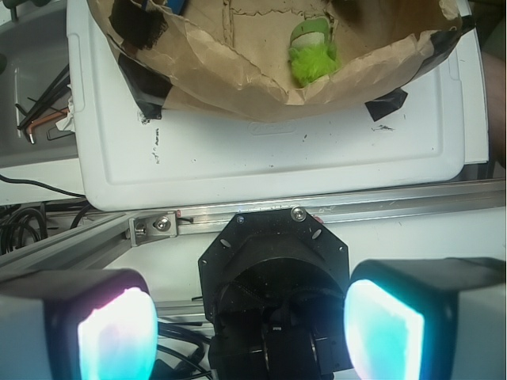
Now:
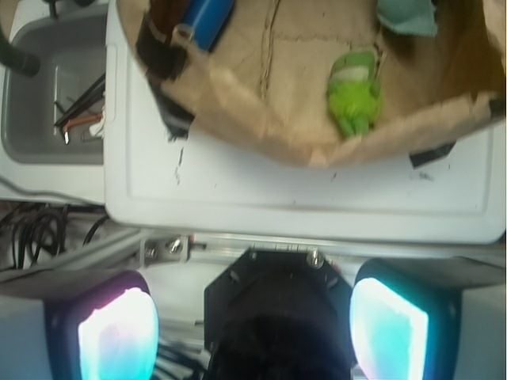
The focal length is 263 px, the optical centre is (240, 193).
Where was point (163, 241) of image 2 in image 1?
[151, 219]
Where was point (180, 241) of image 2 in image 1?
[167, 218]
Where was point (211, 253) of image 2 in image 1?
[199, 225]
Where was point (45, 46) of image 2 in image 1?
[2, 48]
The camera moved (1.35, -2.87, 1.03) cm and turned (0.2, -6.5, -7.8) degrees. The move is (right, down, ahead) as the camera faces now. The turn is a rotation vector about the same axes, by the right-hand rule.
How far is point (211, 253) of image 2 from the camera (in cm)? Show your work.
Match in image 1: (199, 225)
Lens distortion: small
With the camera's turn undone = (199, 225) rotated by (-0.2, 6.5, 7.8) degrees = (225, 222)
Parallax in y = 222 − 253 = -31 px
Pixels from centre = 222 − 193 = 29 px
Depth = (focal length × move down − pixels from centre × move ahead) / parallax = (263 × (-2.87) − 29 × 1.03) / (-31) = (-754.81 − 29.87) / (-31) = -784.68 / (-31) = 25.3 cm
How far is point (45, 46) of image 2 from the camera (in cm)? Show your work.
Match in image 1: (2, 48)
Lens distortion: too large to triangulate
Depth ≈ 30.9 cm
